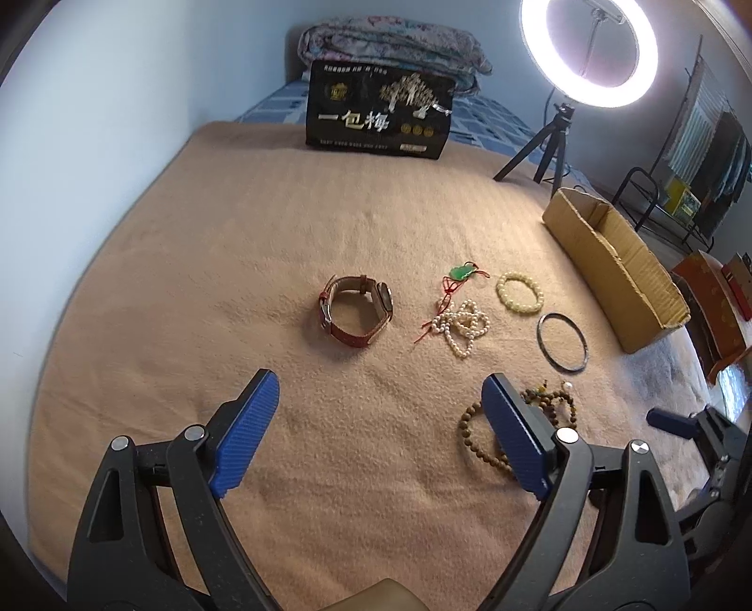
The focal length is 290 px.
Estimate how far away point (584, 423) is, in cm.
19.7
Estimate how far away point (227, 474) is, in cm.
6.1
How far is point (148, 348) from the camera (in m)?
0.18
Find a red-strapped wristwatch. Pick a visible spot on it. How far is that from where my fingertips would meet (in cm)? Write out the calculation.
Where the fingertips would meet: at (377, 372), depth ≈ 13.1 cm
Red-strapped wristwatch: at (364, 285), depth ≈ 24.4 cm
Forward = object depth - fingertip depth = 24.4 - 13.1 = 11.3 cm
Right of the fingertips ≈ -1.1 cm
Down from the fingertips ≈ -4.4 cm
Total distance = sqrt(forward^2 + right^2 + down^2) = sqrt(11.3^2 + (-1.1)^2 + (-4.4)^2) = 12.2 cm
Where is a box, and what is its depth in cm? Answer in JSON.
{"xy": [361, 106], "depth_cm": 38.0}
